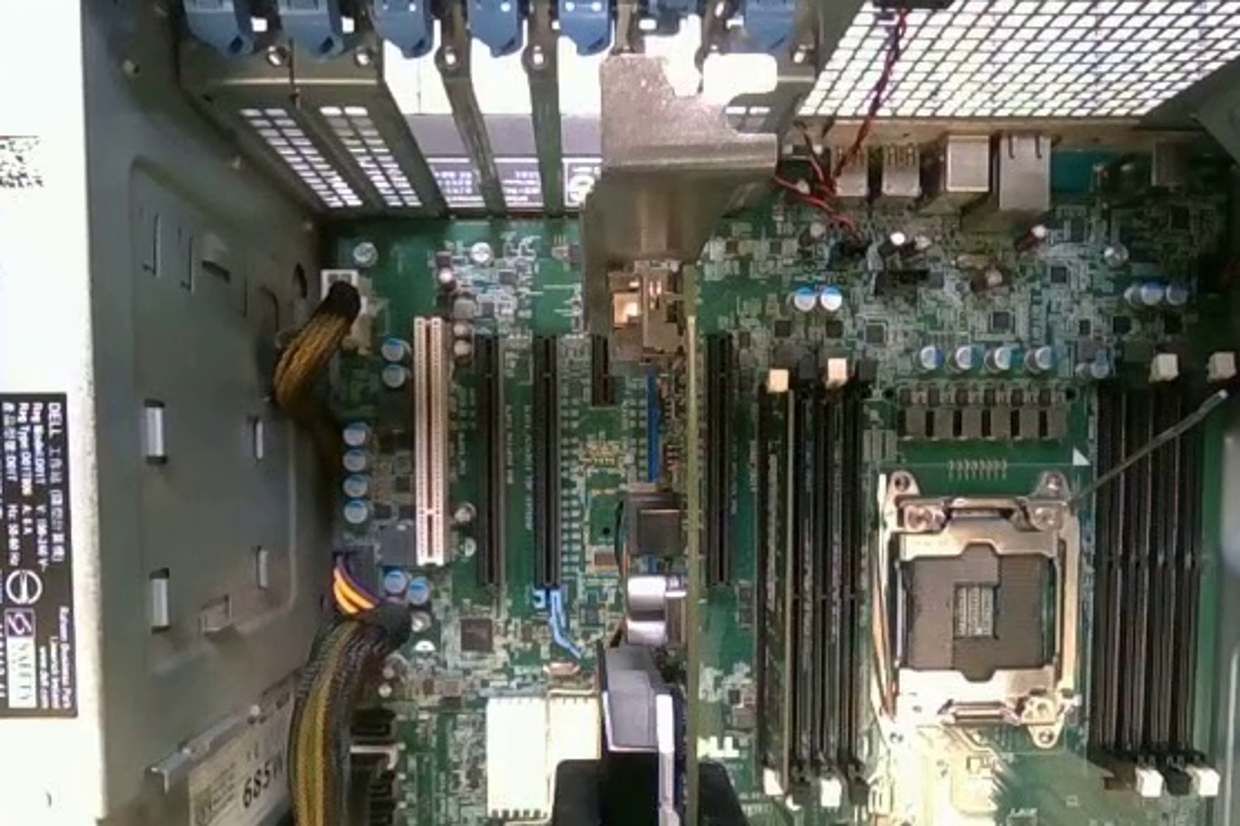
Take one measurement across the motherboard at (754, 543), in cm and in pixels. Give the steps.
True span: about 32.1 cm
Edge pixels: (334, 532), (1214, 555)
Apparent span = sqrt((1214 - 334)^2 + (555 - 532)^2) = 880 px
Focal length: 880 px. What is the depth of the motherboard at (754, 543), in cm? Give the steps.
Depth = focal length * true span / apparent span = 880 * 32.1 / 880 = 32.1 cm
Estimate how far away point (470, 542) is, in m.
0.317
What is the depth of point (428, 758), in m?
0.324
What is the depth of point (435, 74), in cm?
20.6
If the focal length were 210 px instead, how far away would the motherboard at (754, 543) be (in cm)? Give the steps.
Depth = focal length * true span / apparent span = 210 * 32.1 / 880 = 7.7 cm
